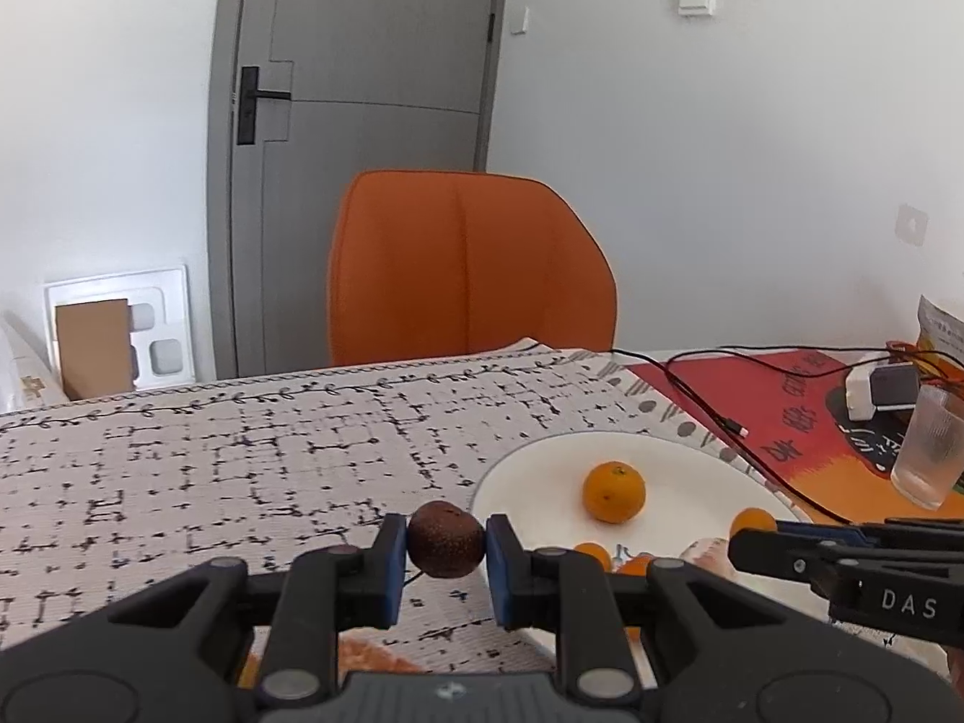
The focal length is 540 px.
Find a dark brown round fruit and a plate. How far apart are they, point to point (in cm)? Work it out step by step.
Dark brown round fruit: pixel (444, 537), depth: about 13.4 cm
Plate: pixel (697, 492), depth: about 32.0 cm
Difference in the image plane: about 16.4 cm
Depth difference = 32.0 - 13.4 = 18.6 cm
Straight-line distance = sqrt(difference in the image plane^2 + depth difference^2) = sqrt(16.4^2 + 18.6^2) = 24.8 cm
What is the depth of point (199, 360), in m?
1.56
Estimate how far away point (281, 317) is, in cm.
161.1
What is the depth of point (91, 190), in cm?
119.6
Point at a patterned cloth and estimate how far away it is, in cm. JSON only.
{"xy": [15, 524], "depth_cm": 24.4}
